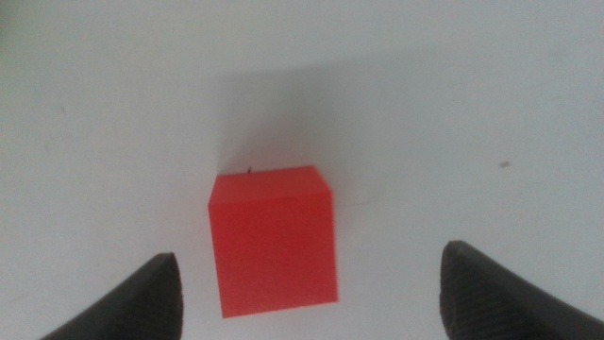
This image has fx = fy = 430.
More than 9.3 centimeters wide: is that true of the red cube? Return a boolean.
False

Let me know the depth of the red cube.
That's 16.0 centimeters.

